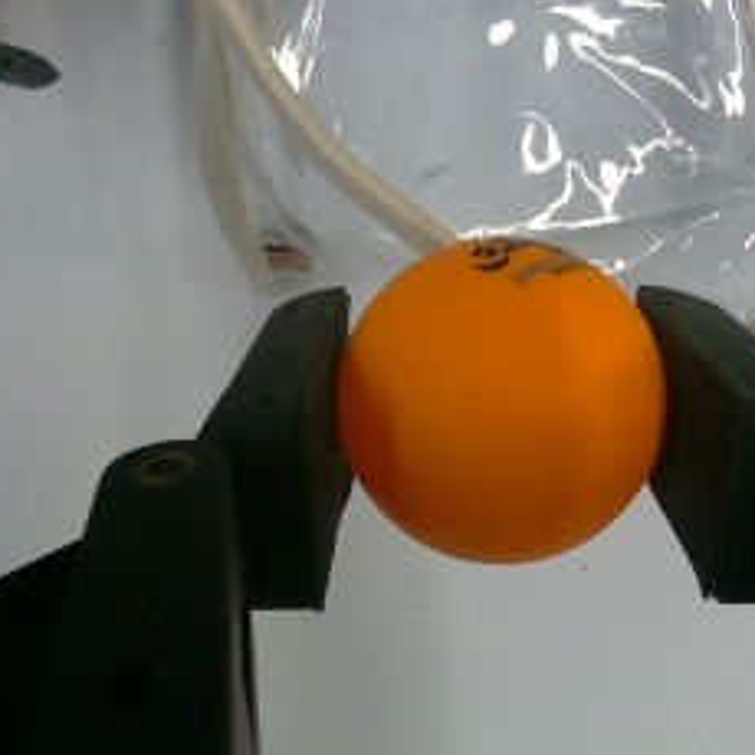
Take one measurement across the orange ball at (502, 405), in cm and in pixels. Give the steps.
Real span ≈ 4.3 cm
Edges: (502, 241), (502, 562)
Span in the image = 562 - 241 = 321 px
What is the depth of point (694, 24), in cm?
32.2
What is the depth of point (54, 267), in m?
0.332
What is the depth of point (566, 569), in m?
0.328
